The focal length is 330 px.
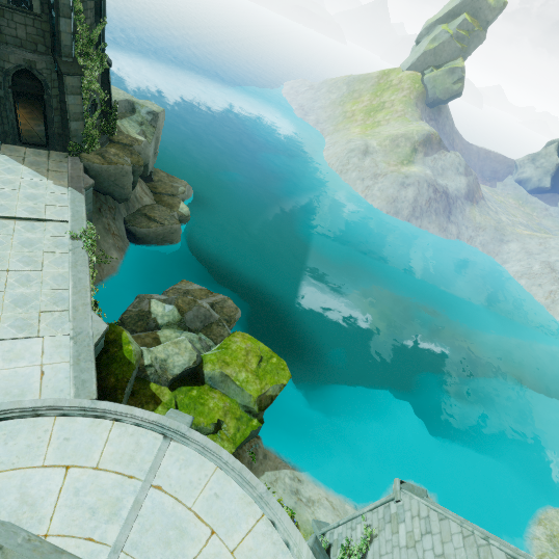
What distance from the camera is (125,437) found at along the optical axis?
29.0ft

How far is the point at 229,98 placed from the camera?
64.7 m

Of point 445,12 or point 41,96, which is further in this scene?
point 445,12

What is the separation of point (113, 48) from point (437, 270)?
75057 mm

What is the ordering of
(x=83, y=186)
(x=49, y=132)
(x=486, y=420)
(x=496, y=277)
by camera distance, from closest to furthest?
1. (x=83, y=186)
2. (x=49, y=132)
3. (x=486, y=420)
4. (x=496, y=277)

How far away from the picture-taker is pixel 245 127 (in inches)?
2360

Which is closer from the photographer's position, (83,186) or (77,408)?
(77,408)

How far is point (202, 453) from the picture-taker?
30.4ft

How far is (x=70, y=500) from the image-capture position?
24.4 ft

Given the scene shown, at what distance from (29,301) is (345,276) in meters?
31.2

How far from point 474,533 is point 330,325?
27.2 metres

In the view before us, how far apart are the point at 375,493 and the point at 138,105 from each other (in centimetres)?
2980

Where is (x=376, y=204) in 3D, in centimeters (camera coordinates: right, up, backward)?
(1202, 931, -4263)

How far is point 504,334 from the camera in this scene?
36536mm

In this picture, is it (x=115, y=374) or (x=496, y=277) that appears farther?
(x=496, y=277)

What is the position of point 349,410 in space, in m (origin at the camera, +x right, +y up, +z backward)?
(4.40, -8.37, -20.94)

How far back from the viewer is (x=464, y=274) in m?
41.9

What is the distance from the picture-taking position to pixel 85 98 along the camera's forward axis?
17250mm

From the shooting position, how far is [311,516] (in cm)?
1276

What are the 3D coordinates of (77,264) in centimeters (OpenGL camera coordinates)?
(-775, 56, -1241)

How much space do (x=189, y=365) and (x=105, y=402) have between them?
4.59 meters

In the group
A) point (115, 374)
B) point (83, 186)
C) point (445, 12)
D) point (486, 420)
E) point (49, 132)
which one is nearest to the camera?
point (115, 374)

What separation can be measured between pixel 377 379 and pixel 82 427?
24.0 meters
